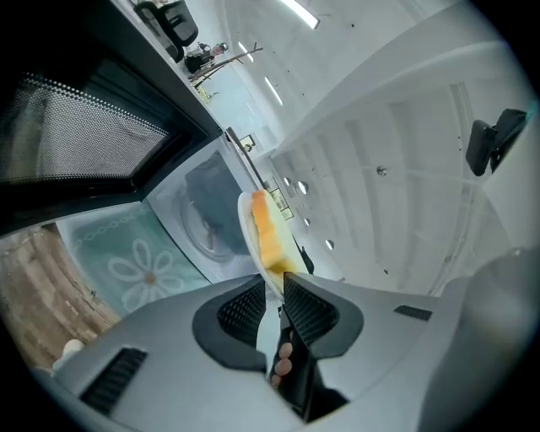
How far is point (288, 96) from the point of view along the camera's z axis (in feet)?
10.84

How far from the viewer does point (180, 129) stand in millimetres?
133

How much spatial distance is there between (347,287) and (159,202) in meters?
0.35

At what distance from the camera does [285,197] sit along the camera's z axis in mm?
7093

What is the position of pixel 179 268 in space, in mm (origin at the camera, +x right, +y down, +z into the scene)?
(-214, 132, 248)

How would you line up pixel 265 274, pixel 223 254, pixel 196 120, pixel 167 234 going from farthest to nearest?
pixel 223 254, pixel 167 234, pixel 196 120, pixel 265 274

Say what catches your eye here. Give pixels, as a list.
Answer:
- pale green flowered cloth (126, 263)
- glass turntable (207, 225)

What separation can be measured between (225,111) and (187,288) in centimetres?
540.7

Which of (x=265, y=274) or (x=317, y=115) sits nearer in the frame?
(x=265, y=274)

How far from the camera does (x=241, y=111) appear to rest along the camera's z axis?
12.877 feet

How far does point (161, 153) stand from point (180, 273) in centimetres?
25.5

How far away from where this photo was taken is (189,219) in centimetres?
30.4

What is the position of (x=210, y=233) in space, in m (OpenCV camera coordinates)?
(-0.186, 0.064, 0.369)

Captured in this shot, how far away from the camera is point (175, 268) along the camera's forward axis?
23.7cm

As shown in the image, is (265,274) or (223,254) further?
(223,254)

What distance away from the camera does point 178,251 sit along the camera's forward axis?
270 mm

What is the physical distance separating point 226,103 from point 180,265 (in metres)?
5.42

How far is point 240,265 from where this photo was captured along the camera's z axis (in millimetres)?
370
